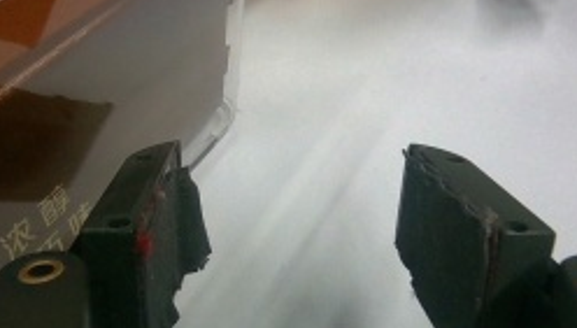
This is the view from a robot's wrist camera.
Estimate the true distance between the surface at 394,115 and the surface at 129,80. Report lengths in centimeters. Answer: Approximately 9.5 cm.
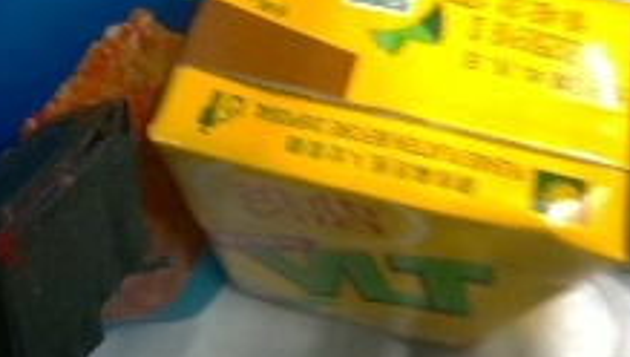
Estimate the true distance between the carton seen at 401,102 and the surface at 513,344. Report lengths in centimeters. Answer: Approximately 7.6 cm.
